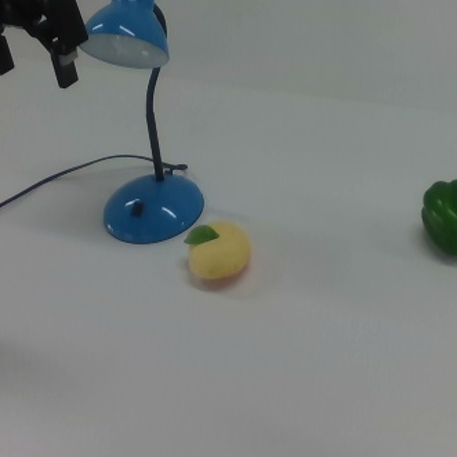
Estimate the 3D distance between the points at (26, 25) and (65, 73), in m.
0.059
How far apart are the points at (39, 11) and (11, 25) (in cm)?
3.4
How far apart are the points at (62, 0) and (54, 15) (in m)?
0.016
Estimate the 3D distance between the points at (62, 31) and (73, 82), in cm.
7.0
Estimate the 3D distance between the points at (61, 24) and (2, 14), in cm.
8.0
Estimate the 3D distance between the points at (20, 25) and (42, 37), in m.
0.029
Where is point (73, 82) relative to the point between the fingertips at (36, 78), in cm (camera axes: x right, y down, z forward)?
4.3, 0.5, -2.4
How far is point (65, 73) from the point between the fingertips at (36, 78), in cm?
5.5
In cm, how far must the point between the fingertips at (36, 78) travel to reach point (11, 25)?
6.4
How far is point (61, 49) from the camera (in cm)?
80.0
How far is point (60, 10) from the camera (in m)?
0.772
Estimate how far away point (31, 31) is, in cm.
79.5
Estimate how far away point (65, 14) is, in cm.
77.7
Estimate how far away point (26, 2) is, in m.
0.786
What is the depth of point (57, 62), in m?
0.808
